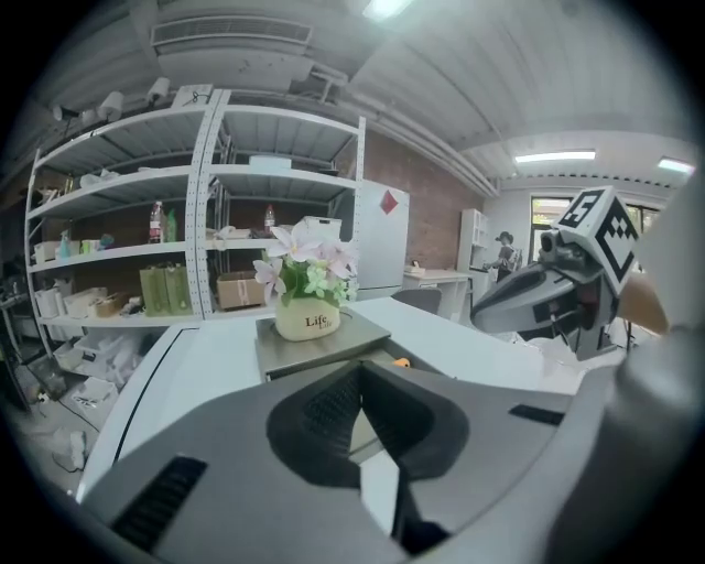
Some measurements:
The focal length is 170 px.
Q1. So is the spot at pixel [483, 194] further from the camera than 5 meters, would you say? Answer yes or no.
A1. No

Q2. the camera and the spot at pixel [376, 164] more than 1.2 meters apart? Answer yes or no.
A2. Yes

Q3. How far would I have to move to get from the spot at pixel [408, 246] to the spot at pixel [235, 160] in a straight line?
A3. Around 2.27 meters

